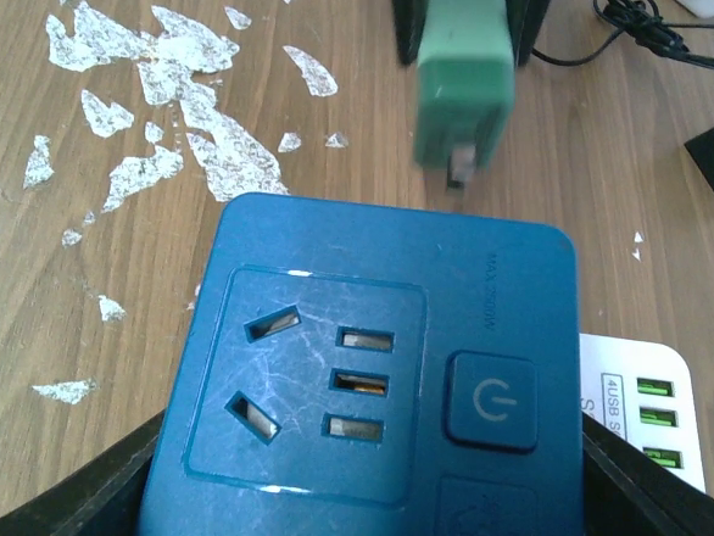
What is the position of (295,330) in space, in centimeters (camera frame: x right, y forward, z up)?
(-0.9, 7.1, -0.9)

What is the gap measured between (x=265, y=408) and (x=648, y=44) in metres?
0.28

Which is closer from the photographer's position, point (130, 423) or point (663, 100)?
point (130, 423)

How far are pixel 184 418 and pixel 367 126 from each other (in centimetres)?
15.3

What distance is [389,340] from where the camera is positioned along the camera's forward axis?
0.07 m

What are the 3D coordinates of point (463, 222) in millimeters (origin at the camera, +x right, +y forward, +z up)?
(17, 77, 7)

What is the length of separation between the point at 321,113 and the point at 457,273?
0.437 feet

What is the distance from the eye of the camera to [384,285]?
2.89 inches

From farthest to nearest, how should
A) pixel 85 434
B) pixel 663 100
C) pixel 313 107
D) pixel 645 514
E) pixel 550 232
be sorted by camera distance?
pixel 663 100 → pixel 313 107 → pixel 85 434 → pixel 550 232 → pixel 645 514

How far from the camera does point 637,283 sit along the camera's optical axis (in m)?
0.23

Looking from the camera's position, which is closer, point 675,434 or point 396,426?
point 396,426

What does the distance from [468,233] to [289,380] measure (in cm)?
3.6

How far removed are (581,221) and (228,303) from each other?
0.20 meters

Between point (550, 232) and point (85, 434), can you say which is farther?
point (85, 434)

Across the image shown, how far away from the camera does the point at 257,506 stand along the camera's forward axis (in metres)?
0.06

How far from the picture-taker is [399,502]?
6.2cm

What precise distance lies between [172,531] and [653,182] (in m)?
0.28

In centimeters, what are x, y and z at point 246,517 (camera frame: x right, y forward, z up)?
(-1.4, 6.2, -3.2)

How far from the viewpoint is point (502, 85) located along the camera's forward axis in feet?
0.41

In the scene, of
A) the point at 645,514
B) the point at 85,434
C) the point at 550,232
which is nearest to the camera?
the point at 645,514

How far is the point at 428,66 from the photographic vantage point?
0.13 meters

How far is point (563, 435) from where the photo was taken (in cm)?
6.5

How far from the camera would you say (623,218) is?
0.23 meters
